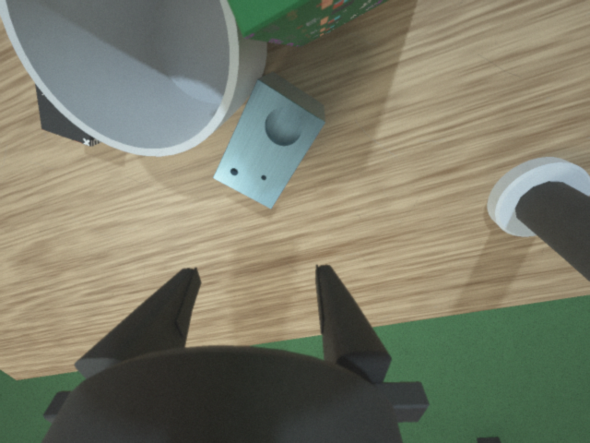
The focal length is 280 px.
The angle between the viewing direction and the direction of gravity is 32°.
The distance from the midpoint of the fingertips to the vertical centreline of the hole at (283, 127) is 0.9 inches.
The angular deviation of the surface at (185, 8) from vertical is 90°.
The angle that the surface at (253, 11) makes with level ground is 0°.
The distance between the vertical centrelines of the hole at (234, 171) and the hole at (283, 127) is 2.3 inches.
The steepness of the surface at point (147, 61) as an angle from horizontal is 85°.
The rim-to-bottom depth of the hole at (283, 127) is 0.4 inches.
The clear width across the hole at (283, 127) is 1.2 inches.
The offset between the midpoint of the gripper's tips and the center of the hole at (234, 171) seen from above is 2.0 inches.
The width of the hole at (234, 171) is 0.3 inches.
